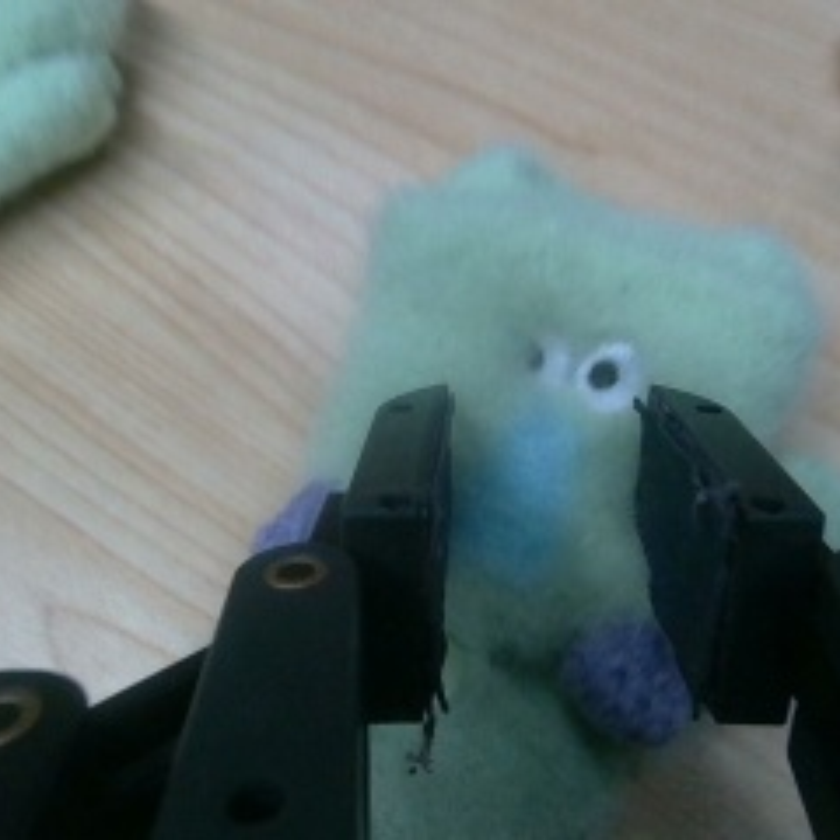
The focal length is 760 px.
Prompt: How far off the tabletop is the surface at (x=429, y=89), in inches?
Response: 0.0

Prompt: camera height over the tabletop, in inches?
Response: 4.6

